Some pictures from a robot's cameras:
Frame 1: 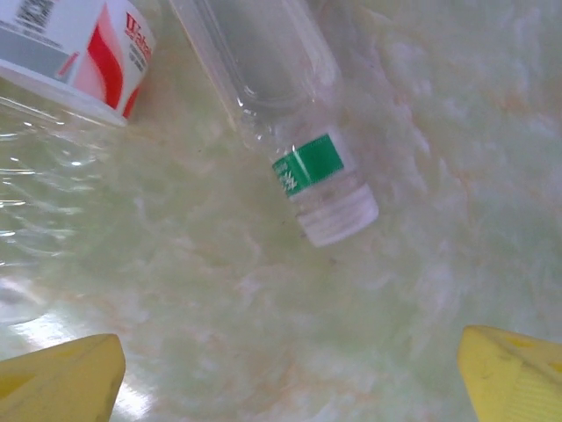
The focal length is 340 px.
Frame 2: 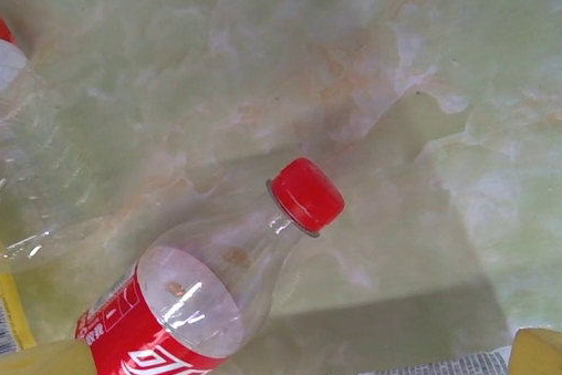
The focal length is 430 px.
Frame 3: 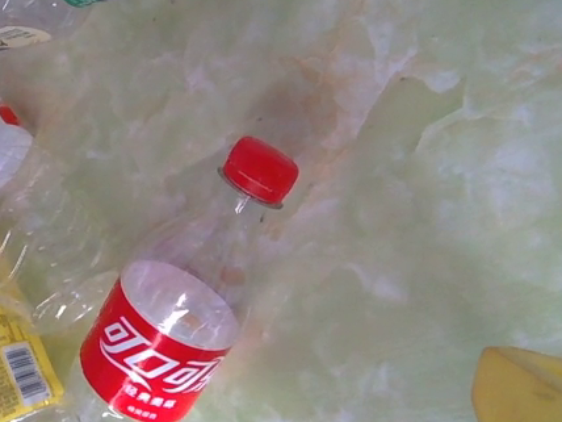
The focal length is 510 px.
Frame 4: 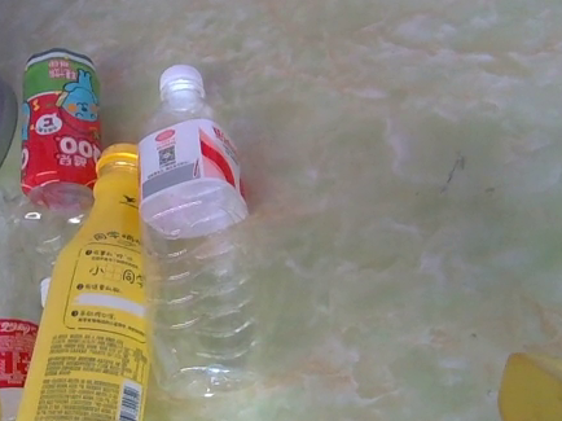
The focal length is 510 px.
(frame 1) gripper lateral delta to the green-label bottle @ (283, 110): left 0.2 cm
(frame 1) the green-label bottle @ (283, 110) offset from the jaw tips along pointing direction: 9.6 cm
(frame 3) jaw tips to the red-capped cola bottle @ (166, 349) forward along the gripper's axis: 9.5 cm
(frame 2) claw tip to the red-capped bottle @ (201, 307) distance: 10.0 cm
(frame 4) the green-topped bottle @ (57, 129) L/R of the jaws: left
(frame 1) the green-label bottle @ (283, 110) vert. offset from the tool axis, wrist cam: up 4.8 cm
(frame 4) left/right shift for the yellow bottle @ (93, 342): left 7.8 cm
